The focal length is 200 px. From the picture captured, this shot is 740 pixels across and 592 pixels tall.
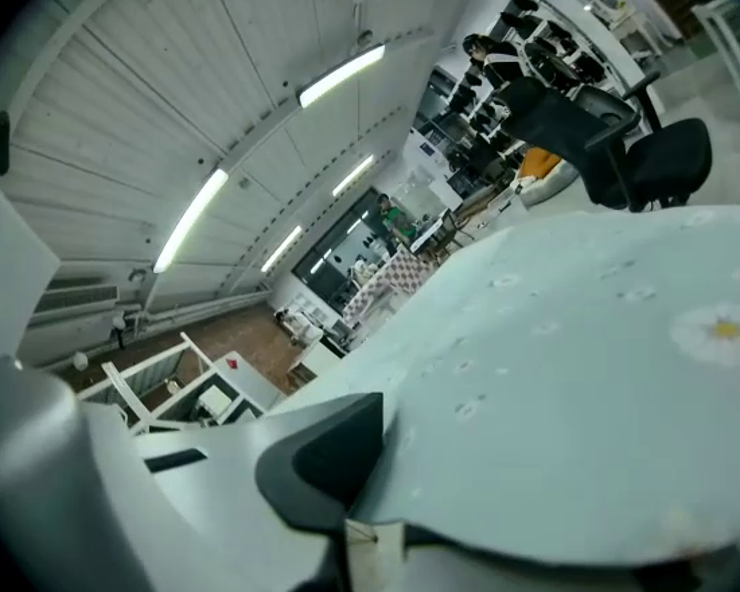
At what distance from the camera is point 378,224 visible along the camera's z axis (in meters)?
5.051

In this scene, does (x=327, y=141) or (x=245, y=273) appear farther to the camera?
(x=245, y=273)

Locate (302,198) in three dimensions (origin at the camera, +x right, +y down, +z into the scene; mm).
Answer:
(-1346, -1882, 3647)

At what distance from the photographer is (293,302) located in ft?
16.528

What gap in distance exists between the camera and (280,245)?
3869 millimetres

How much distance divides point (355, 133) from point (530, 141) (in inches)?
147.33

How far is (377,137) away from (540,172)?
3.475 m

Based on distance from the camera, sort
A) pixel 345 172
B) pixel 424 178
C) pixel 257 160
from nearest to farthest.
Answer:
pixel 257 160 → pixel 345 172 → pixel 424 178

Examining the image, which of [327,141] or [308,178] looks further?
[308,178]

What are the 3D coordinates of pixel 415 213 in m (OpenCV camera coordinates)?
(1.176, -2.213, 5.054)

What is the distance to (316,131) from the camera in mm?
2487

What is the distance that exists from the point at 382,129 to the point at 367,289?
388.3 cm

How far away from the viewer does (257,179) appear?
7.983ft

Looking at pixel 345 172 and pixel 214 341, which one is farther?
pixel 345 172

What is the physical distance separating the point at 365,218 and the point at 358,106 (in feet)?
8.829

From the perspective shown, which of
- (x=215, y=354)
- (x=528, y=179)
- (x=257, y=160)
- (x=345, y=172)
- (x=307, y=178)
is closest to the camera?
(x=528, y=179)

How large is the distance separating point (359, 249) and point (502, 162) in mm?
3648

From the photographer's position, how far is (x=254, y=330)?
420.2 centimetres

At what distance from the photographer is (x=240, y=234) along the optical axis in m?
3.097

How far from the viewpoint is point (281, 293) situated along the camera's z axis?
5.025m

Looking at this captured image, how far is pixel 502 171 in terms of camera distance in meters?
2.704

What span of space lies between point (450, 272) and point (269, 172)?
10.184 feet

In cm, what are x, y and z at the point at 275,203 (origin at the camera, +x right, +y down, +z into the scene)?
(-169.4, -160.6, 325.3)
